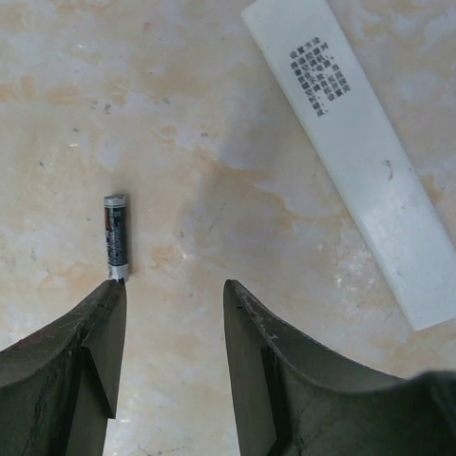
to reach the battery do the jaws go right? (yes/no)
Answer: No
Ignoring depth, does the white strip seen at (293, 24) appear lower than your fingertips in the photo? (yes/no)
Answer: No
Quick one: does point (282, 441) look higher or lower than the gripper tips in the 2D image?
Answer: Lower
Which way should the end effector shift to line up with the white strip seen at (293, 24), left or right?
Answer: Right
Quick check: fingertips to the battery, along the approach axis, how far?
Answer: 4.7 cm
